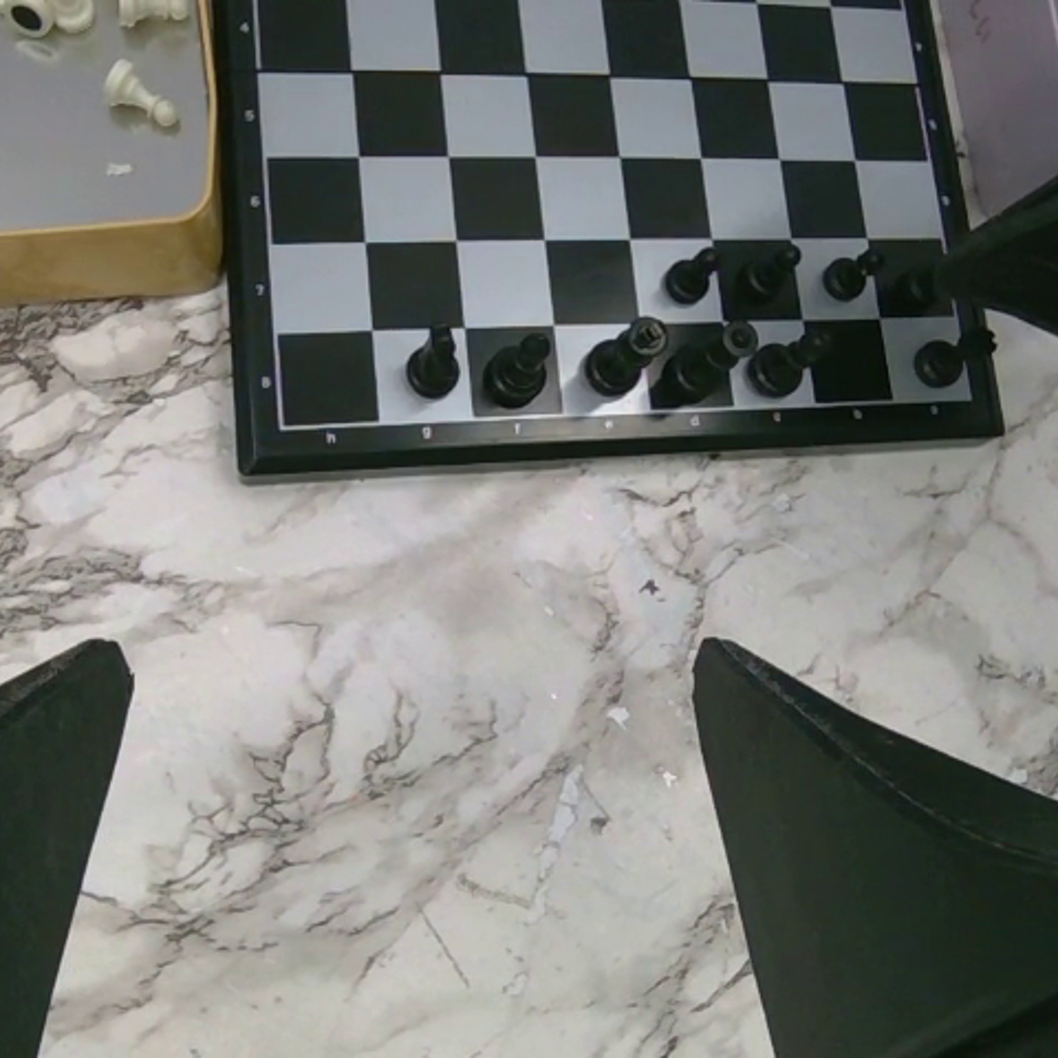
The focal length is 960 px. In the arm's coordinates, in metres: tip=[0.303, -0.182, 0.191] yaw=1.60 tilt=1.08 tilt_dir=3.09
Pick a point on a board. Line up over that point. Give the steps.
Board: at (494, 153)
Going straight down, the gripper lands at: (348, 701)
Gap right in the image ≈ 0.047 m
Gap up in the image ≈ 0.191 m
Image right, in the arm's axes = (cos(yaw), sin(yaw)) = (cos(1.60), sin(1.60)) = (-0.029, 1.000)
Image up, in the arm's axes = (-sin(yaw), cos(yaw)) = (-1.000, -0.029)
Move = gap right × image right + gap up × image up = 0.047 × (-0.029, 1.000) + 0.191 × (-1.000, -0.029) = (-0.192, 0.041) m
New position = tip + move = (0.303, -0.182) + (-0.192, 0.041) = (0.111, -0.141) m
Distance to move = √((-0.192)² + 0.041²) = 0.196 m
Lined up to begin with (within 0.02 m)? 0.196 ≥ 0.02, so no
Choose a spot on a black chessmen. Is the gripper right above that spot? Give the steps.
Black chessmen: at (622, 353)
Going straight down, the gripper lands at: (348, 701)
Gap right in the image ≈ 0.082 m
Gap up in the image ≈ 0.108 m
Image right, in the arm's axes = (cos(yaw), sin(yaw)) = (cos(1.60), sin(1.60)) = (-0.029, 1.000)
Image up, in the arm's axes = (-sin(yaw), cos(yaw)) = (-1.000, -0.029)
Move = gap right × image right + gap up × image up = 0.082 × (-0.029, 1.000) + 0.108 × (-1.000, -0.029) = (-0.110, 0.079) m
New position = tip + move = (0.303, -0.182) + (-0.110, 0.079) = (0.193, -0.103) m
Distance to move = √((-0.110)² + 0.079²) = 0.135 m
Lined up (within 0.02 m)? 0.135 ≥ 0.02, so no
